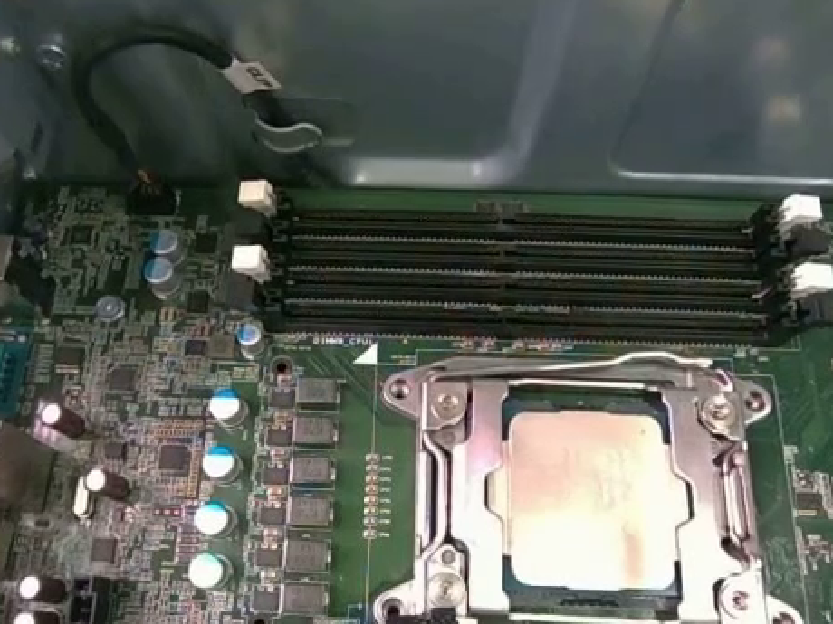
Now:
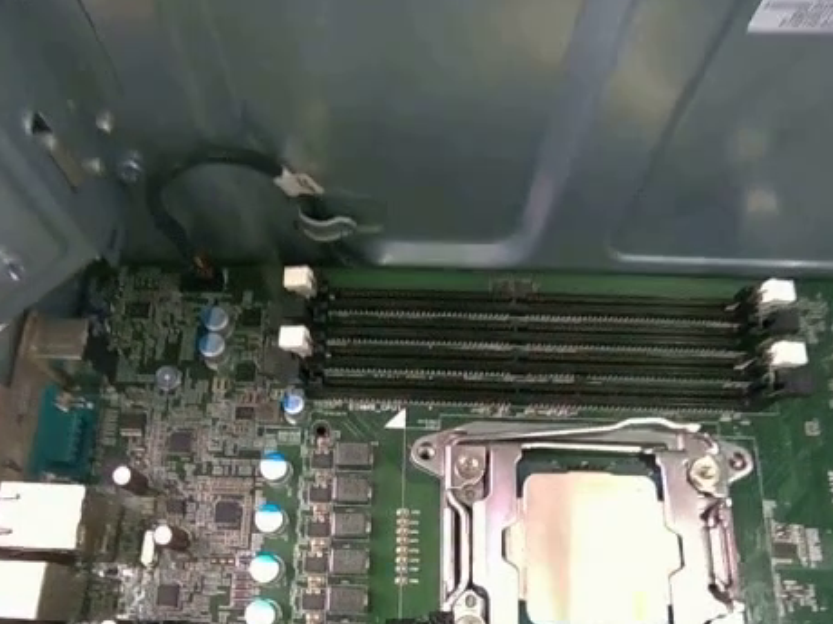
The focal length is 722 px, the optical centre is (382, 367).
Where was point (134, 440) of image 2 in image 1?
[71, 377]
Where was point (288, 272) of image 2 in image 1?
[244, 186]
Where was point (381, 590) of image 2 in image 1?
[346, 545]
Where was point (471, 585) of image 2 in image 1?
[449, 538]
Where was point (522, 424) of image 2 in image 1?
[509, 359]
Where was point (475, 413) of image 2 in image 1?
[456, 347]
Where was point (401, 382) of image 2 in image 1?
[372, 312]
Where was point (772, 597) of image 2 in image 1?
[794, 554]
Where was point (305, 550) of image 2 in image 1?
[260, 500]
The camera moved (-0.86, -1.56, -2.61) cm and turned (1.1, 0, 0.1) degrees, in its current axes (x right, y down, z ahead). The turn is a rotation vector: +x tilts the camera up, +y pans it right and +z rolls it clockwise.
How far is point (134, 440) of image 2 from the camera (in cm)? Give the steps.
Match in image 1: (71, 377)
Lens distortion: small
Without the rotation = (71, 377) rotated by (-1.1, 0, -0.1) degrees = (71, 391)
Parallax in x = 71 - 134 = -63 px
Pixels from centre = 71 - 382 = -311 px
Depth = (focal length * move right - pixels from centre * move ahead) / parallax = (722 * (-0.86) - (-311) * (-2.61)) / (-63) = (-620.92 - 811.71) / (-63) = -1432.63 / (-63) = 22.7 cm
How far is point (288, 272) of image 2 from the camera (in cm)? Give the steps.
Match in image 1: (244, 186)
Lens distortion: small
Without the rotation = (244, 186) rotated by (-1.1, 0, -0.1) degrees = (244, 201)
Parallax in y = 201 - 272 = -71 px
Pixels from centre = 201 - 367 = -166 px
Depth = (focal length * move down - pixels from centre * move ahead) / parallax = (722 * (-1.56) - (-166) * (-2.61)) / (-71) = (-1126.32 - 433.26) / (-71) = -1559.58 / (-71) = 22.0 cm
